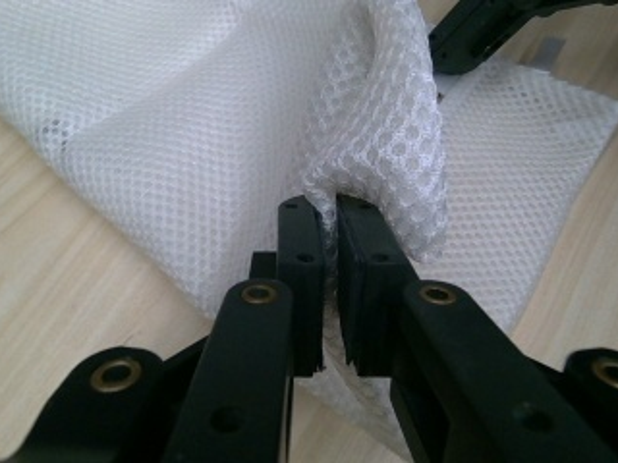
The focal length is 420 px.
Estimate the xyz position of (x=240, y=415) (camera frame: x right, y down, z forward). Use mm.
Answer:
(-8, 22, 50)

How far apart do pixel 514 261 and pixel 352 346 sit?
120 mm

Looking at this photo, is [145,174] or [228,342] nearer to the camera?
[228,342]

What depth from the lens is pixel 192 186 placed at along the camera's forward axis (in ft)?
0.547

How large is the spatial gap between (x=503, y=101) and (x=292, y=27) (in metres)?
0.107

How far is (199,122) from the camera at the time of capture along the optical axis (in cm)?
18.0

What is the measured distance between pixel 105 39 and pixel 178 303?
132 millimetres

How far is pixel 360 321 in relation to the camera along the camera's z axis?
0.273ft

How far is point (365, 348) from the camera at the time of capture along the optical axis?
8.4cm

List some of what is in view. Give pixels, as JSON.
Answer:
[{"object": "mesh", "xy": [383, 145]}]

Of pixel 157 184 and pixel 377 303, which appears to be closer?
pixel 377 303

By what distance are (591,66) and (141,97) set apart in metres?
0.223

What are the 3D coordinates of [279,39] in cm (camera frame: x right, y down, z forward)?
(-1.5, -9.3, 20.2)

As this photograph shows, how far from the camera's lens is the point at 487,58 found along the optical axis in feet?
0.681

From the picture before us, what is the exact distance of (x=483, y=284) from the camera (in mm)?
172

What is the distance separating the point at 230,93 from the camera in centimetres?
18.9

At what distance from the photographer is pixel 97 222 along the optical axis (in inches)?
6.82

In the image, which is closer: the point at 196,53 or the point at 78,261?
the point at 78,261
